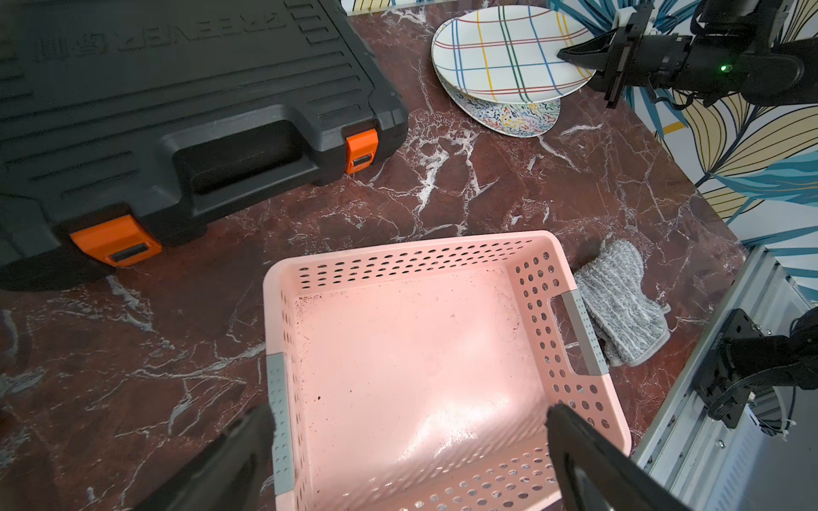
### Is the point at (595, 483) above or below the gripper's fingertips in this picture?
The point at (595, 483) appears below the gripper's fingertips in the picture.

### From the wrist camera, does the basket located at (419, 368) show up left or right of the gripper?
Right.

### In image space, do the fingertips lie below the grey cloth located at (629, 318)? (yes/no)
Yes.

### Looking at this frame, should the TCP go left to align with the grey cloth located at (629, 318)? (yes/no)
no

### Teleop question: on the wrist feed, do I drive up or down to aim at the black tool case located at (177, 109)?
Direction: up.

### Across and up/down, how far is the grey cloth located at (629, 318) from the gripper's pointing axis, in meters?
Go 0.290 m to the right and 0.151 m down.

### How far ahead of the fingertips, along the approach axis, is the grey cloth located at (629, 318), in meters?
Around 0.237 m forward.

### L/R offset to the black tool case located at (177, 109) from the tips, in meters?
It's 0.199 m to the left.

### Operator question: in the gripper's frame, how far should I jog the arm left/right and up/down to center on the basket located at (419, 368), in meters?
The sideways and vertical offset from the gripper's axis to the basket located at (419, 368) is 0.012 m to the right and 0.154 m down.

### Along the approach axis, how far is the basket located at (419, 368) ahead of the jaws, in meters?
I'd say 0.161 m.

